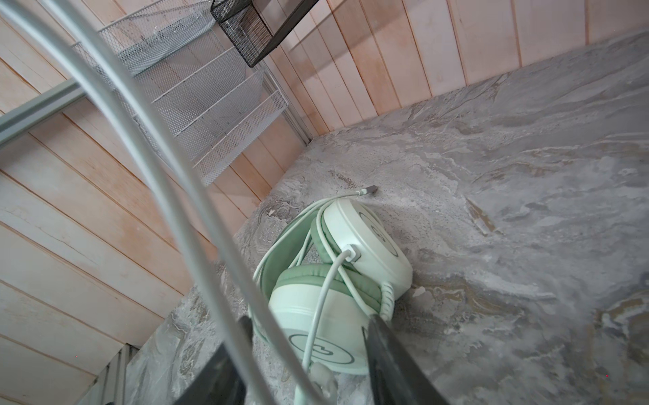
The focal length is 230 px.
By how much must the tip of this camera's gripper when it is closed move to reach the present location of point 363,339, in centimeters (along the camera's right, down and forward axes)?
(3.7, 3.6, 5.4)

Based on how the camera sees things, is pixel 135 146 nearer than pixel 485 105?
Yes

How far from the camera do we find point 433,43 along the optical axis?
42.8cm

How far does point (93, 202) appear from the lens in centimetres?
50.6

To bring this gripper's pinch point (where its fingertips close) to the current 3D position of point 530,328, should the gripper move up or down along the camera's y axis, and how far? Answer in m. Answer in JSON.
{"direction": "down", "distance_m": 0.031}

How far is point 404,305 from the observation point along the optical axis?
0.210m

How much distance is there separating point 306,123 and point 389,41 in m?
0.368

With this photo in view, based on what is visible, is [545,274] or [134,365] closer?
[545,274]

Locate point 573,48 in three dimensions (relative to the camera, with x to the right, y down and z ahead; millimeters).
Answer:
(387, -203, 332)

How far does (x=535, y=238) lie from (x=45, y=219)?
77.3 cm

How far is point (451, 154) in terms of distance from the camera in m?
0.308

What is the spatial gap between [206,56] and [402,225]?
63.4cm

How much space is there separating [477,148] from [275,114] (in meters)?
0.475

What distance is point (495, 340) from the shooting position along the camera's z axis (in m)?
0.158

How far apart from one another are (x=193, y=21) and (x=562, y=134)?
678 mm

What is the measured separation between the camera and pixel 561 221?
0.595 ft

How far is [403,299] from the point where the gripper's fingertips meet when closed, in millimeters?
156

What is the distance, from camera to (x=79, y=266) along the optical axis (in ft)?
1.614

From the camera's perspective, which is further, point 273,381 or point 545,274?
point 273,381

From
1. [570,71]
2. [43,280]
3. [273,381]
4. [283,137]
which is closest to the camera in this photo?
[273,381]

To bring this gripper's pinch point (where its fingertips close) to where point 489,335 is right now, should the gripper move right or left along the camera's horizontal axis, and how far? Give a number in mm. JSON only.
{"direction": "right", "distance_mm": 130}

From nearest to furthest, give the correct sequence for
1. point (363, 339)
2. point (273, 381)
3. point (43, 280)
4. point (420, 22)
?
point (363, 339) → point (273, 381) → point (420, 22) → point (43, 280)

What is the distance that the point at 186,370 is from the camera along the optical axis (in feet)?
1.102

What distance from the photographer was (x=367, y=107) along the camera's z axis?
0.603 m

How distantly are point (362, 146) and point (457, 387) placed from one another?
409 millimetres

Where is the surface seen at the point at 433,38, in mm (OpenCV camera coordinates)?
(234, -278, 422)

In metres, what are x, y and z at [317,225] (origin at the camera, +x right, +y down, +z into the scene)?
(0.008, 0.023, 0.201)
